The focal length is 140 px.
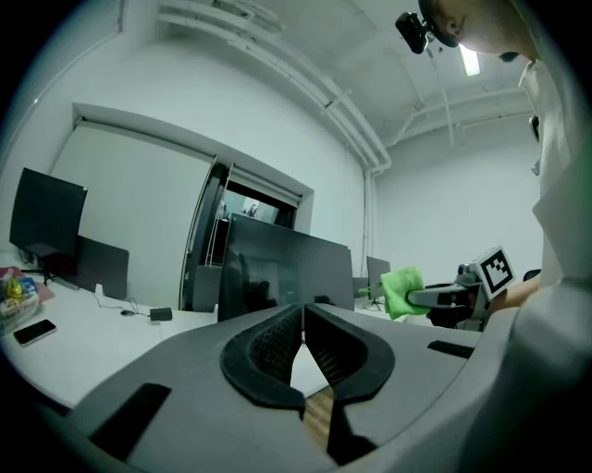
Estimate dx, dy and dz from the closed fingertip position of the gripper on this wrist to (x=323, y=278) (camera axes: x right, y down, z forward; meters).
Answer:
(0.088, 0.125, 0.443)

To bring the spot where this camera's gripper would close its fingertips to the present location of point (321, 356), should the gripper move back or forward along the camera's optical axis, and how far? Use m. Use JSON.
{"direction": "back", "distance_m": 0.027}

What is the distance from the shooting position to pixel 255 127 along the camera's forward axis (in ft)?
3.023

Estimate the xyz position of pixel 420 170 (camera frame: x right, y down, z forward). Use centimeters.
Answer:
(191.0, -102.9, 169.0)

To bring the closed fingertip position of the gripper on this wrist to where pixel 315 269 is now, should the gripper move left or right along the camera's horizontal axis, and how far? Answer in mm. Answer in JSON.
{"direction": "right", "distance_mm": 56}

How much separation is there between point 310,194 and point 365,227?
1.084 metres

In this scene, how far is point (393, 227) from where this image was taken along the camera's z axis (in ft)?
6.174

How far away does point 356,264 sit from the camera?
5.582 feet

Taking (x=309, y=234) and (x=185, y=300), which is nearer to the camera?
(x=185, y=300)

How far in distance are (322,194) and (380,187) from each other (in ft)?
4.861

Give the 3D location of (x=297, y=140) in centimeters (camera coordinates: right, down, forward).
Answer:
(-2.3, -91.3, 120.1)

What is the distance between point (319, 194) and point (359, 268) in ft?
3.669

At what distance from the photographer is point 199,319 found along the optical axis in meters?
0.513

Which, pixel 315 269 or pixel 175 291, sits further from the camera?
pixel 175 291

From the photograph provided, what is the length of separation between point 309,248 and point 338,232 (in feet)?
3.274

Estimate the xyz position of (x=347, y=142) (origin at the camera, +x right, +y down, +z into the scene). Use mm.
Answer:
(698, -1362, 1779)

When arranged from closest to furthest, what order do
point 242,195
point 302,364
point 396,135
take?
point 302,364 → point 242,195 → point 396,135

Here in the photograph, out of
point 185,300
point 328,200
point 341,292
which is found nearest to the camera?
point 341,292

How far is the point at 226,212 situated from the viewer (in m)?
1.068

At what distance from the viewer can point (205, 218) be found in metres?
0.884

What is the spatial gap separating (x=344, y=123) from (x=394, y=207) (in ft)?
4.683

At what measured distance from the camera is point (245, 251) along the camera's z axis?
0.388 metres

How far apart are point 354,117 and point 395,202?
1387mm

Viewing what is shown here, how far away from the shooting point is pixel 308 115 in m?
1.364

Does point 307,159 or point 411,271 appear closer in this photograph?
point 411,271

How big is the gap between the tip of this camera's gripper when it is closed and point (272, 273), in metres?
0.333

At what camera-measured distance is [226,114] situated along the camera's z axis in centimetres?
76.5
